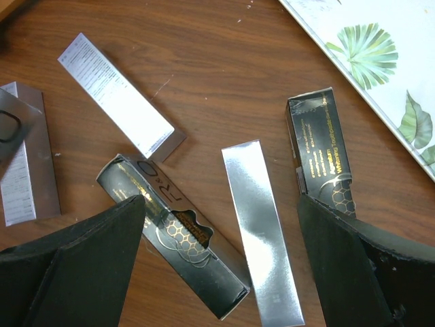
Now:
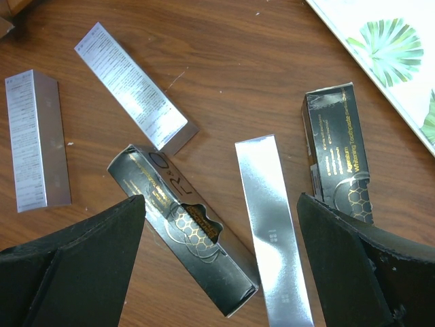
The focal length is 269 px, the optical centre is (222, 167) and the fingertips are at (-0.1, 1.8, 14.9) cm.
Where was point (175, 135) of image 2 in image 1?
[162, 143]
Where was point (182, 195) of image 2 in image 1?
[172, 202]
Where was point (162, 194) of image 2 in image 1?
[152, 202]
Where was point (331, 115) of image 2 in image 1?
[313, 119]
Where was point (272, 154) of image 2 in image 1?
[258, 158]
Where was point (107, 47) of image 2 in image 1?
[91, 57]
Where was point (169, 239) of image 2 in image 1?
[161, 246]
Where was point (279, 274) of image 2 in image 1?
[269, 275]
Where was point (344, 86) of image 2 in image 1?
[324, 90]
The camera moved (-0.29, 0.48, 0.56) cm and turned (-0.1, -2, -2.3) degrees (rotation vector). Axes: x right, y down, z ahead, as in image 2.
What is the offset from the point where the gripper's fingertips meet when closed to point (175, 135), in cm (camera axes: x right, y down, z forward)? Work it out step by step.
In image 1: (162, 143)
Lens distortion: small
Corrected for the turn = (162, 143) rotated by (0.1, 2, 2.3) degrees = (173, 141)
Shift in y = 141 − 135 = 6 px, too small to triangulate
Depth ≈ 27.3 cm
Right of the camera = (x − centre x) × depth / focal length = (175 − 222) × 27.3 / 269 = -4.8 cm
Down from the camera = (y − centre y) × depth / focal length = (135 − 167) × 27.3 / 269 = -3.2 cm
Offset = (right, down, depth) − fingertips = (-4.8, -3.2, 27.3) − (-0.1, 1.8, 14.9) = (-4.7, -5.0, 12.4) cm
Between the fingers? no
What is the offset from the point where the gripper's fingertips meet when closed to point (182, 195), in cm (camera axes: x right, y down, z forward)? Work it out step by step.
In image 1: (172, 202)
Lens distortion: small
Corrected for the turn = (172, 202) rotated by (0.1, 2, 2.3) degrees = (180, 199)
Shift in y = 199 − 195 = 4 px, too small to triangulate
Depth ≈ 26.4 cm
Right of the camera = (x − centre x) × depth / focal length = (182 − 222) × 26.4 / 269 = -3.9 cm
Down from the camera = (y − centre y) × depth / focal length = (195 − 167) × 26.4 / 269 = 2.7 cm
Offset = (right, down, depth) − fingertips = (-3.9, 2.7, 26.4) − (-0.1, 1.8, 14.9) = (-3.8, 0.9, 11.5) cm
Between the fingers? no
